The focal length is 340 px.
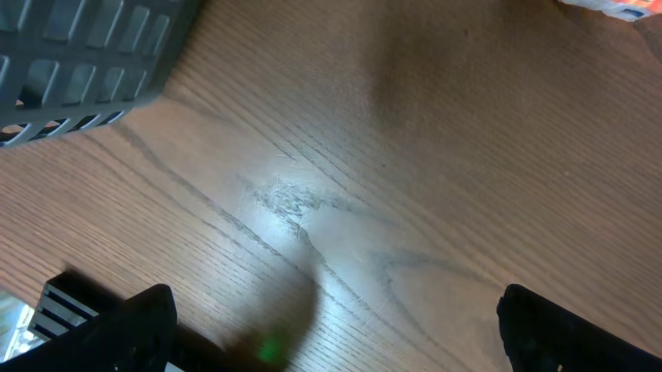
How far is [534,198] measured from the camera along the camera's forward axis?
0.811ft

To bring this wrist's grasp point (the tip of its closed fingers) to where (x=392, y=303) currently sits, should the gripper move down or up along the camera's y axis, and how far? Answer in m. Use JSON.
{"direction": "down", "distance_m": 0.063}

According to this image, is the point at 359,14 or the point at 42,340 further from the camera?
the point at 42,340

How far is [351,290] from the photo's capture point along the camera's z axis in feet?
0.917

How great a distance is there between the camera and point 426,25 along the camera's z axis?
9.05 inches

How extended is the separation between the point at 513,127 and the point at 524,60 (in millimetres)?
46

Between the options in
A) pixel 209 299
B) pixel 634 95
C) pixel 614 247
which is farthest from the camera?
pixel 209 299

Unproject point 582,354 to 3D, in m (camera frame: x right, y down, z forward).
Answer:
(0.048, 0.032, 0.064)

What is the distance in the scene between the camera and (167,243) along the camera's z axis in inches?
11.39

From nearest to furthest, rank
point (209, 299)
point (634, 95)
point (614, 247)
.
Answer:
point (634, 95)
point (614, 247)
point (209, 299)

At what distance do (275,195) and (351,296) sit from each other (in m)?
0.105

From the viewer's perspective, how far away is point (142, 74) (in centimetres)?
21.0

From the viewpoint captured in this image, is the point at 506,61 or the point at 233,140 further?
the point at 233,140

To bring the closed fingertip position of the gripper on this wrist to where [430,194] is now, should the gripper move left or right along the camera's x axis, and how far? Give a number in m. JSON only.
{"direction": "right", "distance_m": 0.075}

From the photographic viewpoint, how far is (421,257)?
0.267m

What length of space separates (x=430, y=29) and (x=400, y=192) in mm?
117

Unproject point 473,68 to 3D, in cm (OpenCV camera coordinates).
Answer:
(9.7, -8.2, 23.2)

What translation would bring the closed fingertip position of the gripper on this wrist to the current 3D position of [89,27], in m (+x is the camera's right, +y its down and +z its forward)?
(-0.109, -0.106, 0.054)

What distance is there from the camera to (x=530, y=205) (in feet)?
0.815

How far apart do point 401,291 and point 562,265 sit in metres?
0.124

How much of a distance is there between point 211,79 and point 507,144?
0.224m

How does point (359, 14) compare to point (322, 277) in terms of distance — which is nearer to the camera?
point (359, 14)

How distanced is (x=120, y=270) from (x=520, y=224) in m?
0.341

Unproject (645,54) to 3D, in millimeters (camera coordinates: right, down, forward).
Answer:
(206, -87, 219)

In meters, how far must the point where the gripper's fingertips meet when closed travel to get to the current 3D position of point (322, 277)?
0.189

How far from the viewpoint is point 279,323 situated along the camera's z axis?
294 mm

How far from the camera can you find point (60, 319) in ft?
0.979
